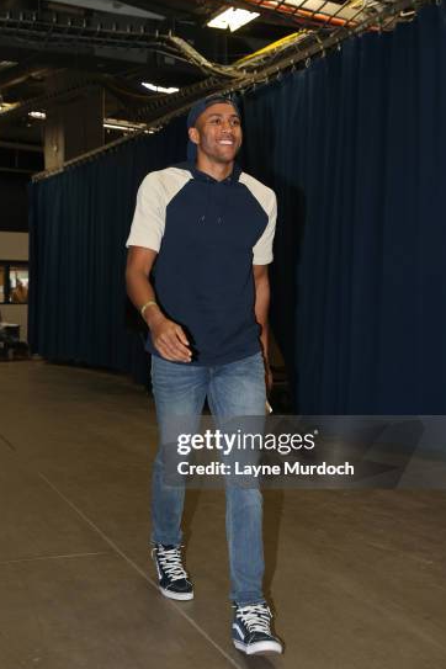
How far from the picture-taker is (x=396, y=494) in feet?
11.0

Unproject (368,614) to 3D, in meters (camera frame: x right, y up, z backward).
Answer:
(0.37, -0.72, -2.10)

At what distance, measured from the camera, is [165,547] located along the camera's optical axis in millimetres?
2199

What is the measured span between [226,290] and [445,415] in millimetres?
2104

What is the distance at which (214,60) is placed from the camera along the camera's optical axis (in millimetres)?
7830

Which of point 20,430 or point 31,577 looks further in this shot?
point 20,430

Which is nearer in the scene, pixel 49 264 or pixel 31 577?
pixel 31 577

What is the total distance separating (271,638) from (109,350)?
20.3 feet

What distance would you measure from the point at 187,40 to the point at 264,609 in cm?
615

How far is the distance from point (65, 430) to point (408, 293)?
2.14 m

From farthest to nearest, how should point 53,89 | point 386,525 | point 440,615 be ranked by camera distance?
point 53,89
point 386,525
point 440,615

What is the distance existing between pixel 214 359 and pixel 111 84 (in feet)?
24.1

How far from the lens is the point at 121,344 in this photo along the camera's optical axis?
7.50 m

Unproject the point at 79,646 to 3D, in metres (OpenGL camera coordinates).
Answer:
(-0.33, -0.72, -1.89)

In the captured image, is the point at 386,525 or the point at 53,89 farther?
the point at 53,89

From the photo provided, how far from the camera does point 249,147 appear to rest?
211 inches

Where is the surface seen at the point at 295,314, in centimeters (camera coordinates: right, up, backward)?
(42, 12, -479)

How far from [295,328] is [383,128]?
127 centimetres

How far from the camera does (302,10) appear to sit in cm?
488

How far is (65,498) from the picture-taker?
10.6ft

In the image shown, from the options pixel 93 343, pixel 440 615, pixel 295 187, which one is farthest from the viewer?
pixel 93 343

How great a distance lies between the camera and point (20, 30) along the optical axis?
543 centimetres

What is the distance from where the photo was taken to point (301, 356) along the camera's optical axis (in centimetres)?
473
